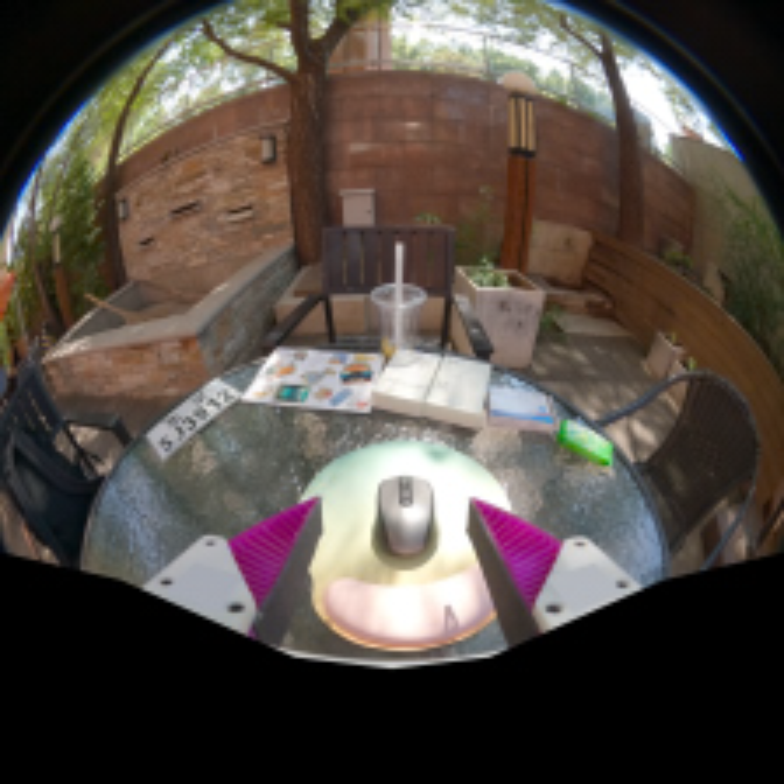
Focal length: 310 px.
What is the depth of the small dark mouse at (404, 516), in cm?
28.1
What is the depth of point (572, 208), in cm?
254.1
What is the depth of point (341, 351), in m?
0.546
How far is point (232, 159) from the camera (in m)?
2.093
